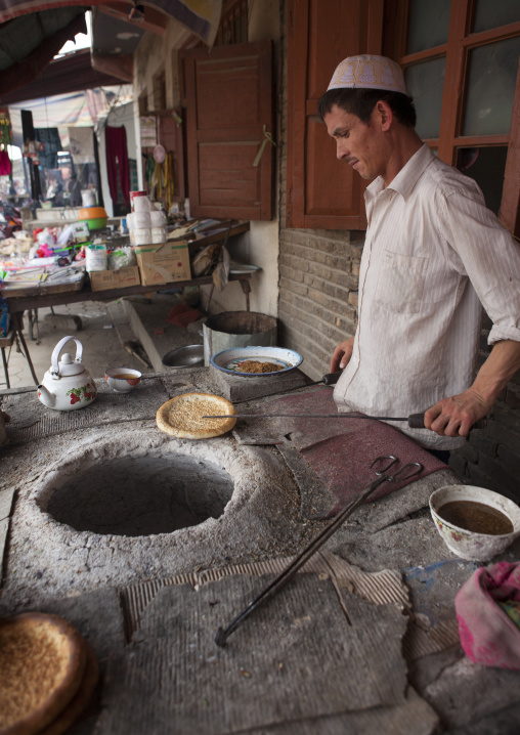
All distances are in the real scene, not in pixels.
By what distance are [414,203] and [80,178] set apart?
17080mm

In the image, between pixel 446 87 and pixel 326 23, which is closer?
pixel 446 87

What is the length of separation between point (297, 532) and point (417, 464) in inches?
21.4

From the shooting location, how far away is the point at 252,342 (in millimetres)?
4250

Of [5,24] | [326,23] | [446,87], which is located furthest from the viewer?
[5,24]

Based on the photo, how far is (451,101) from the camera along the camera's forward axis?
94.3 inches

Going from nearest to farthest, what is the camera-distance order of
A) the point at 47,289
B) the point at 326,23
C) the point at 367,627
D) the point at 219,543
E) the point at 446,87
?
the point at 367,627
the point at 219,543
the point at 446,87
the point at 326,23
the point at 47,289

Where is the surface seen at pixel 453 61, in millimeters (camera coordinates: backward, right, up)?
(-2361, 896, 1411)

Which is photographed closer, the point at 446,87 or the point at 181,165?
the point at 446,87

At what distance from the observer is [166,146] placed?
7.64m

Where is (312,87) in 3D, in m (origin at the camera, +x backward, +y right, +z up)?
(-3.12, 0.32, 1.71)

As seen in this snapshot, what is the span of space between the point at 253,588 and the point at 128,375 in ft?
5.66

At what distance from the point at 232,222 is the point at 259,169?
3.40ft

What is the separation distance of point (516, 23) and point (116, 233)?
18.2 ft

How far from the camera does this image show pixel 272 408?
8.07 ft

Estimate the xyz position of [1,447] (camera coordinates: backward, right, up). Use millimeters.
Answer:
(-2223, -1124, -349)

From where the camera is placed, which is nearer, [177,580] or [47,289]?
[177,580]

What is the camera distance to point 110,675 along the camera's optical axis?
1194 millimetres

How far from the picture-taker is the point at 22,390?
2.79 m

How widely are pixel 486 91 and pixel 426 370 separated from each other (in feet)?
4.38

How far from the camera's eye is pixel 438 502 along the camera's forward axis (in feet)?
5.20

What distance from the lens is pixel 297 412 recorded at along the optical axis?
2.39 meters

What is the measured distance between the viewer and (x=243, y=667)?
1.20 m
